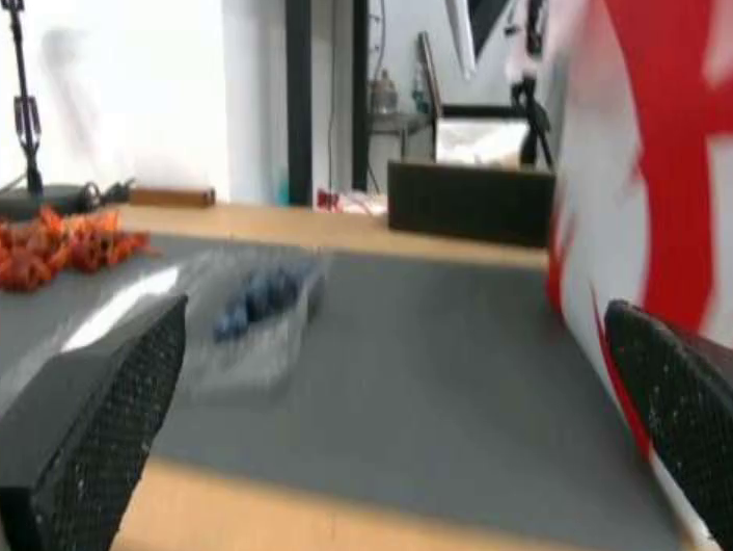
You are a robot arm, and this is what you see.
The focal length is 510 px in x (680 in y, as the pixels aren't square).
Operator: Figure out whether the container at (x=255, y=313) or the surface at (x=99, y=162) is nearer the camera.
Robot: The container at (x=255, y=313)
Operator: If I drew a straight line from the container at (x=255, y=313) to the surface at (x=337, y=291), how long would it be? Measure in mm.
Robot: About 105 millimetres
Operator: Can you tell me which is farther away, the surface at (x=337, y=291) or the bag at (x=703, y=122)?
Robot: The surface at (x=337, y=291)
Operator: What is the Euclidean distance between the surface at (x=570, y=549) and the bag at (x=703, y=122)? Measure in mm.
Robot: About 151 millimetres
Operator: What depth does the camera see the surface at (x=269, y=83) at? Measure in mm.
Robot: About 1045 millimetres
Operator: Depth check: which is nearer the camera, the surface at (x=570, y=549) or the surface at (x=620, y=10)?
Robot: The surface at (x=570, y=549)
